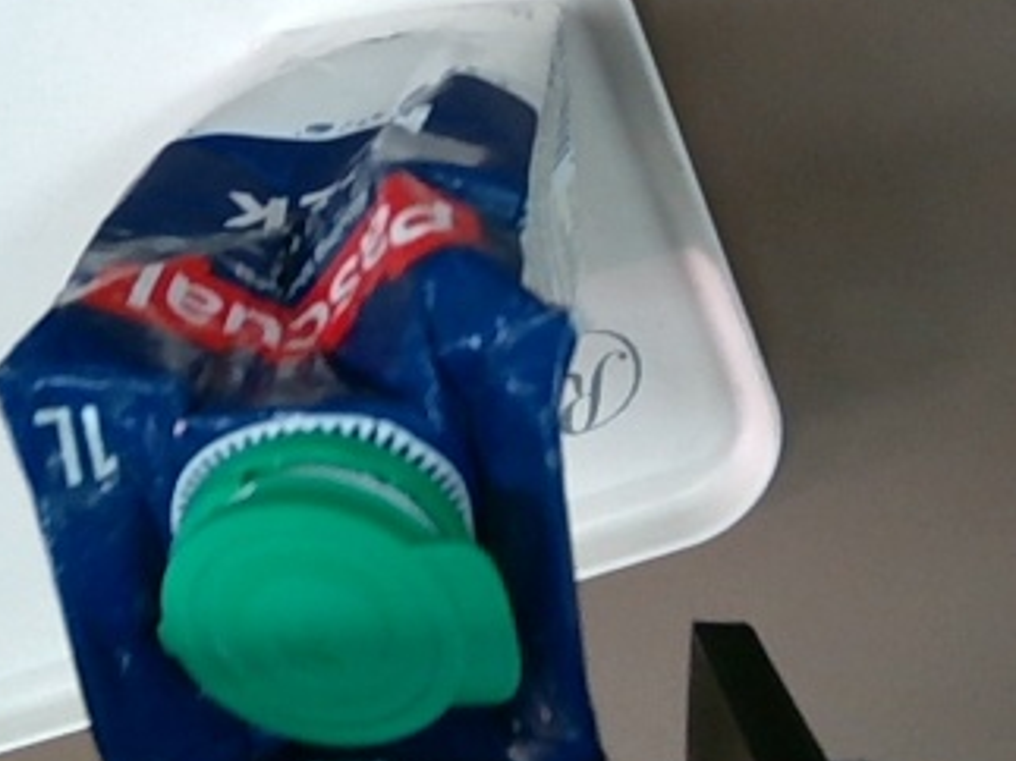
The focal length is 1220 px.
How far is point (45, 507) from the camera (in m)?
0.117
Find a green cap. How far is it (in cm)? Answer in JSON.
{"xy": [334, 599], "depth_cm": 11.1}
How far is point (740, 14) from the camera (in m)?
0.289
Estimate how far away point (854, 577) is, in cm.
33.5
